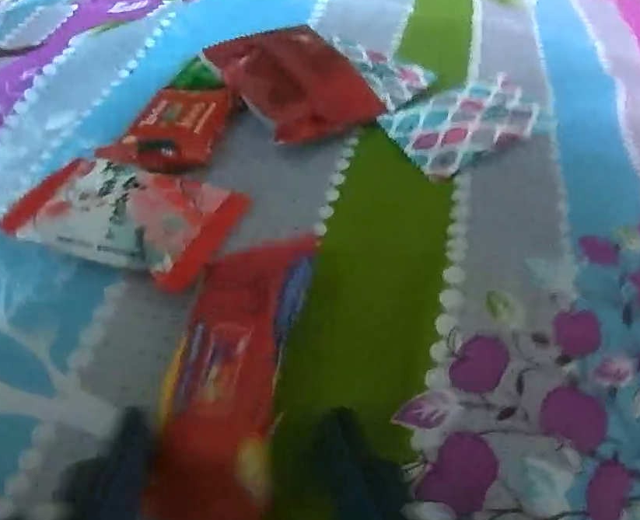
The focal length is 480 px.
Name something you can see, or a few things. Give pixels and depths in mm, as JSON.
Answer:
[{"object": "long red snack wrapper", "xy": [229, 382], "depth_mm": 109}]

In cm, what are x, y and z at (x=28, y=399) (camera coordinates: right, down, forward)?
(-8.9, 4.3, 12.3)

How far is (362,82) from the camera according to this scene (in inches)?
8.46

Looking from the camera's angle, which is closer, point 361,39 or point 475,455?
point 475,455

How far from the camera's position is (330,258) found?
0.524 feet

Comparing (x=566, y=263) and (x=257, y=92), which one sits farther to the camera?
(x=257, y=92)

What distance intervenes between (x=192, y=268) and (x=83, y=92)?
6.01 inches

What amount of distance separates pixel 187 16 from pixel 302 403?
0.889 ft

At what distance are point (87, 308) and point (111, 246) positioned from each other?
0.074ft

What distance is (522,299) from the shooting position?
0.150m

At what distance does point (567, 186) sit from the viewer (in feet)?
0.610

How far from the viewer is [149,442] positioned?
0.327ft

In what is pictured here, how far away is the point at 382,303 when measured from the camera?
14.9 centimetres

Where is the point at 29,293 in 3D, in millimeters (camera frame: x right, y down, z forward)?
(-103, 10, 148)

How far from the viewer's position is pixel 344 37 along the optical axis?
262 millimetres

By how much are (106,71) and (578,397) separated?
27.6 cm

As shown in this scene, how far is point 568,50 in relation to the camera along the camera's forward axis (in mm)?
270

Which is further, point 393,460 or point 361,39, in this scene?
point 361,39
